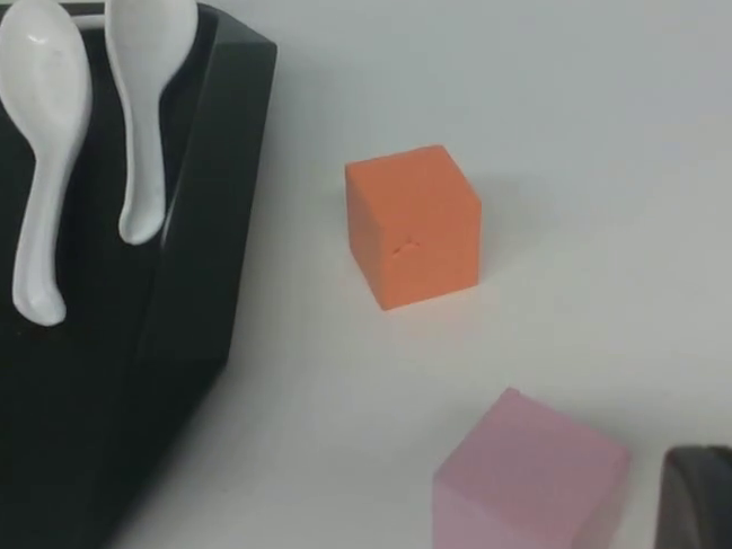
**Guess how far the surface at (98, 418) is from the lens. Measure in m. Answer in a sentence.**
The camera is 0.285 m from the surface at (98, 418).

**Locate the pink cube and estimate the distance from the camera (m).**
(526, 501), 0.224 m

